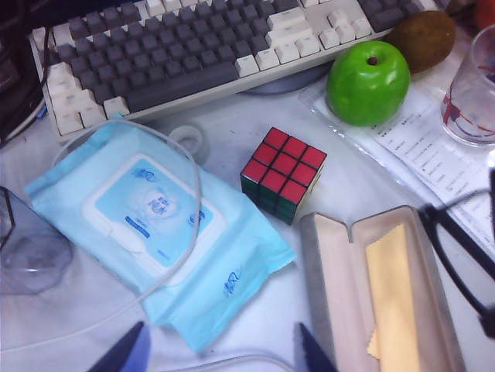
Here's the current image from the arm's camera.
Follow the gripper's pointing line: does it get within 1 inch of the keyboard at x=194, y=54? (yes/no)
no
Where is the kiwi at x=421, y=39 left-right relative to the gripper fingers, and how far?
right 17.4 centimeters
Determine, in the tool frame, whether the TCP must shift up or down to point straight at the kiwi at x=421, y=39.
up
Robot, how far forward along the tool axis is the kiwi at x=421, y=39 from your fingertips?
about 31.8 centimeters
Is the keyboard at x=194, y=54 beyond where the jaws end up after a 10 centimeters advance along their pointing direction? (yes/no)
yes
